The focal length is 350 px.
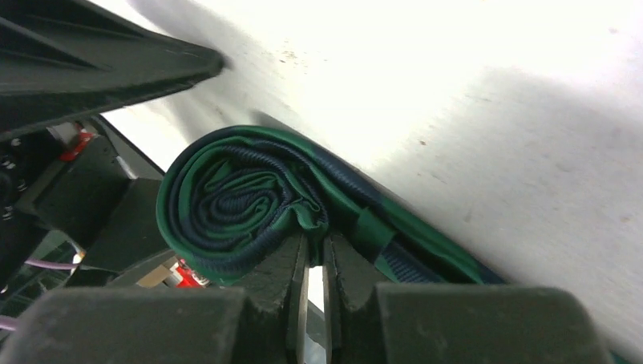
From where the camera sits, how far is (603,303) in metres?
0.086

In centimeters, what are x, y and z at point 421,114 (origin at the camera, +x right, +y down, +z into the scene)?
(2.4, -1.7, 8.5)

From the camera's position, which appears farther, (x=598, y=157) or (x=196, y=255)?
(x=196, y=255)

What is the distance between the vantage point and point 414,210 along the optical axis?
0.113 metres

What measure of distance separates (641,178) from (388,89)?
0.173 ft

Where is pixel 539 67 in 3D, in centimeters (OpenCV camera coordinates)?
(3.8, -2.0, 6.0)

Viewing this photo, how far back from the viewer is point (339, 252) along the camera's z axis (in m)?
0.102

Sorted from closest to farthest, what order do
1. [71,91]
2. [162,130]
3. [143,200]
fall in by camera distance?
[71,91]
[143,200]
[162,130]

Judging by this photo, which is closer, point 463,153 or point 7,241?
point 463,153

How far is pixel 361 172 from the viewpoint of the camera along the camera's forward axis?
119 millimetres

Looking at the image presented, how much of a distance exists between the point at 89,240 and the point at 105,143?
5.4 cm

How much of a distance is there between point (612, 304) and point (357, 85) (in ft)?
0.275

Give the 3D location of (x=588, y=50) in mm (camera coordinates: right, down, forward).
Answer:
(42, -21, 54)

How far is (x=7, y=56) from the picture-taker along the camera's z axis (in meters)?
0.112

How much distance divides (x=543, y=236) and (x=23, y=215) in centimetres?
20.8

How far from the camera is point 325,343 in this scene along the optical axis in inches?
15.66

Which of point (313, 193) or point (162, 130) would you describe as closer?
point (313, 193)

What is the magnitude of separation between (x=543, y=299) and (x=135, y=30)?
0.477 ft

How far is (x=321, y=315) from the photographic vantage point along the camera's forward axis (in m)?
0.324

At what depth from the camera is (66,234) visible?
0.569ft

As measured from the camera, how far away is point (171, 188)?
0.147 m

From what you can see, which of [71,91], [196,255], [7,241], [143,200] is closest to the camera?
[71,91]
